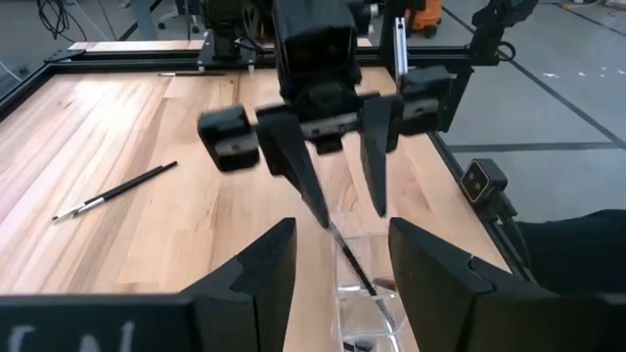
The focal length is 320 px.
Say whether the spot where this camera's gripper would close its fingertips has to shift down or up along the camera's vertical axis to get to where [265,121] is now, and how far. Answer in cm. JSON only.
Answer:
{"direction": "up", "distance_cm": 5.9}

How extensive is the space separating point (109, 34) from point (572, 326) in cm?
256.2

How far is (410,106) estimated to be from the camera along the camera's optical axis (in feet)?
0.787

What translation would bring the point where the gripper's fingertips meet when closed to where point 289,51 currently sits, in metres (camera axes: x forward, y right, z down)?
(0.098, -0.027, -0.103)

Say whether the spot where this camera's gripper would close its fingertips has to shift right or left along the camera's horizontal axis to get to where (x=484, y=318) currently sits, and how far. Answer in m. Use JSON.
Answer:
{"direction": "right", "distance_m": 0.020}

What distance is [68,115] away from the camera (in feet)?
1.855

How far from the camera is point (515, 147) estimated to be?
201.8 centimetres

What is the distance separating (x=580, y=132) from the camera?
7.149 feet

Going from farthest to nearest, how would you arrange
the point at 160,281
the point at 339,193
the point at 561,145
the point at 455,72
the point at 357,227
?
1. the point at 561,145
2. the point at 455,72
3. the point at 339,193
4. the point at 357,227
5. the point at 160,281

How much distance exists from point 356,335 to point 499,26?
0.739 m

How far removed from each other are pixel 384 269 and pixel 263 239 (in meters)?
0.296

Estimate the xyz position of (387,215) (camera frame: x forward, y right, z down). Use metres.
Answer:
(0.412, 0.094, 0.048)

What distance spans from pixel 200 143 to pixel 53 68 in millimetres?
445

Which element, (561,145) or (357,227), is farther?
(561,145)

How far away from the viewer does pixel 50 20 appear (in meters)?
1.671

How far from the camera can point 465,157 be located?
1916mm

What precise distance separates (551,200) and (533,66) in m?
2.002

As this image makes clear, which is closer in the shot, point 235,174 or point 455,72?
point 235,174

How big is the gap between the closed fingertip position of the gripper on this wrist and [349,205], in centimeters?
31.8

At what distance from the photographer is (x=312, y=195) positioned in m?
0.198

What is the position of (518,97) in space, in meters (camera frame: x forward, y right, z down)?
(2.539, 1.645, -0.660)

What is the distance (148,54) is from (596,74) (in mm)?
3754

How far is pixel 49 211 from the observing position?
1.312 ft

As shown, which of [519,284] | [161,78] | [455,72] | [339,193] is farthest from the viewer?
[455,72]

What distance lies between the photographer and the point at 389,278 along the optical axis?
34.7 centimetres

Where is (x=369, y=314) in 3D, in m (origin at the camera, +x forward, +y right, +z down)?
(0.317, 0.054, 0.136)

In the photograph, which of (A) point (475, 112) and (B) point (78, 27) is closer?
(B) point (78, 27)
